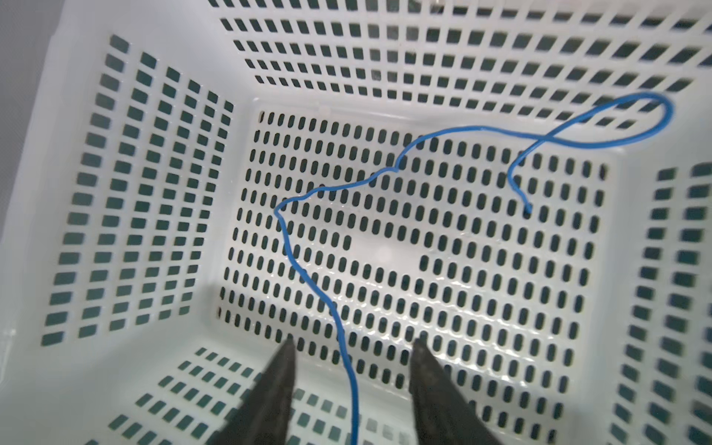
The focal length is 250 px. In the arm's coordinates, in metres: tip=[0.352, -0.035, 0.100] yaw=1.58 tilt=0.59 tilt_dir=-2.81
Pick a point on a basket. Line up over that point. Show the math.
Basket: pixel (206, 107)
Spot straight below the gripper: (374, 301)
Gap right in the picture ≈ -0.119 m
Gap up in the picture ≈ 0.133 m
Picture right, in the arm's axes = (cos(yaw), sin(yaw)) = (cos(1.58), sin(1.58)) = (-0.009, 1.000)
Picture up, in the arm's axes = (-sin(yaw), cos(yaw)) = (-1.000, -0.009)
Move = gap right × picture right + gap up × picture up = -0.119 × (-0.009, 1.000) + 0.133 × (-1.000, -0.009) = (-0.132, -0.120) m
Target = tip + move = (0.352, -0.035) + (-0.132, -0.120) = (0.220, -0.155) m
Length of the move = √((-0.132)² + (-0.120)²) = 0.178 m
Lined up already (within 0.02 m)? 0.178 ≥ 0.02, so no
